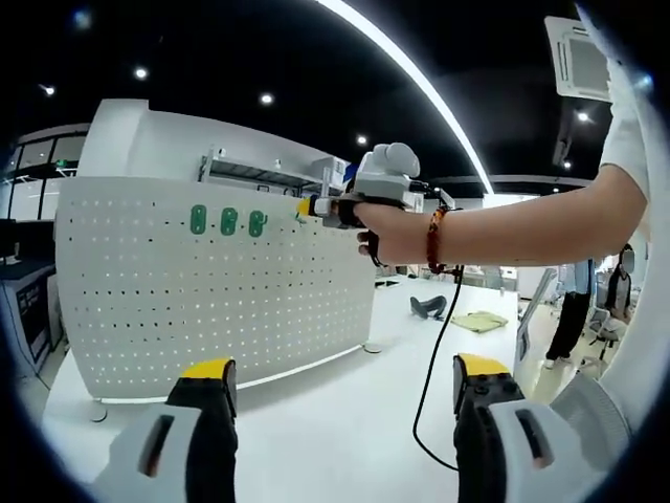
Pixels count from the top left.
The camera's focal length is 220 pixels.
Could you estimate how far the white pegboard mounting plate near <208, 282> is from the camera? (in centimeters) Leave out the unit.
30.8
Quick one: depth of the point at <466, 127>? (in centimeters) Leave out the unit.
260.8
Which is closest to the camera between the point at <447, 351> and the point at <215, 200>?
point at <215, 200>
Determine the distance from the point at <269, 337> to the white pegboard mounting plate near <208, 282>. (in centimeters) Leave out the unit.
16.2
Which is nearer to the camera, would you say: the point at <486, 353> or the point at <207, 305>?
point at <207, 305>
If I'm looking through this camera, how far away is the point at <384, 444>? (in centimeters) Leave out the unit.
24.0
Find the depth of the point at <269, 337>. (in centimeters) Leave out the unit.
39.5
